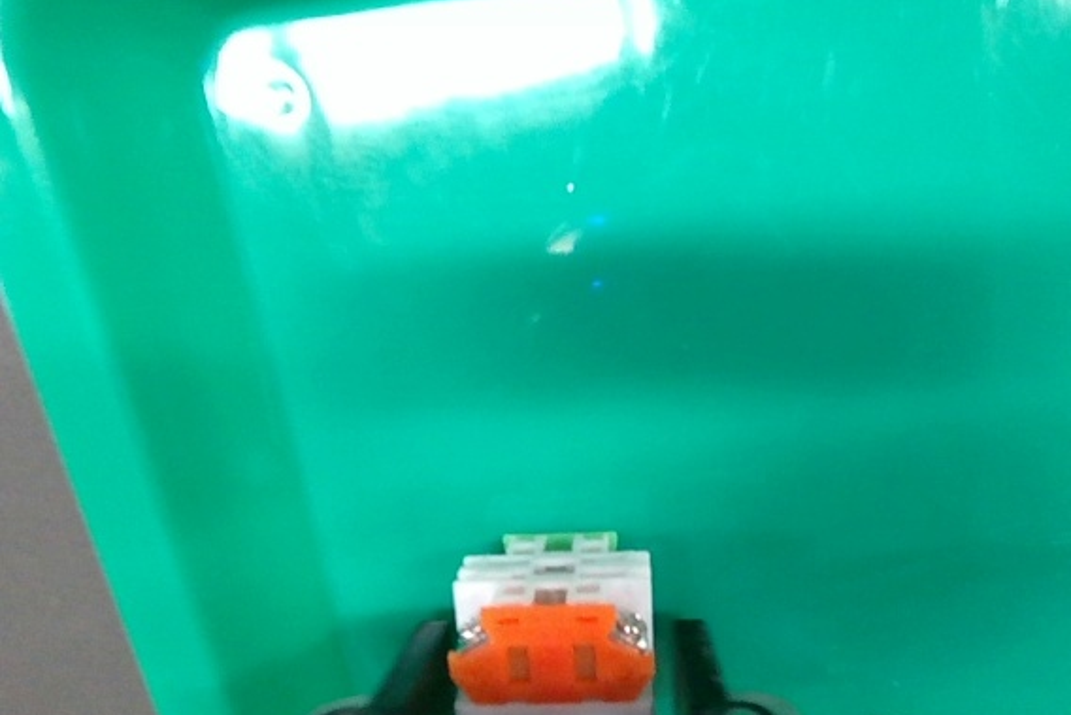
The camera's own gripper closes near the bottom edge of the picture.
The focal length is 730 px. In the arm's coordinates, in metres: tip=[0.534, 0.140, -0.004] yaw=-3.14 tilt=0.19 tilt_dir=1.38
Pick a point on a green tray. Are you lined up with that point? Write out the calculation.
Green tray: pixel (851, 331)
Where the gripper would land: (563, 691)
Gap right in the picture ≈ 0.057 m
Gap up in the picture ≈ 0.081 m
Picture right, in the arm's axes = (cos(yaw), sin(yaw)) = (cos(-3.14), sin(-3.14)) = (-1.000, -0.002)
Picture up, in the arm's axes = (-sin(yaw), cos(yaw)) = (0.002, -1.000)
Move = gap right × picture right + gap up × picture up = 0.057 × (-1.000, -0.002) + 0.081 × (0.002, -1.000) = (-0.057, -0.081) m
Target = tip + move = (0.534, 0.140) + (-0.057, -0.081) = (0.477, 0.059) m
Length of the move = √((-0.057)² + (-0.081)²) = 0.099 m
Lined up (within 0.02 m)? 0.099 ≥ 0.02, so no
